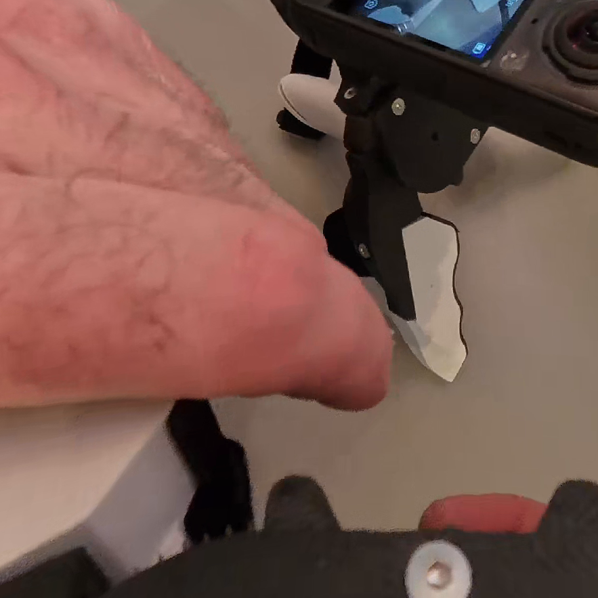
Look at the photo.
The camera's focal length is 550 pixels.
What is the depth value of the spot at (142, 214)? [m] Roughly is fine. It's about 0.07 meters away.
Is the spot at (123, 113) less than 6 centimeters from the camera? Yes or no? No.
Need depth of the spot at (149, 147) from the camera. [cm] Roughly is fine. I'd say 8 centimeters.
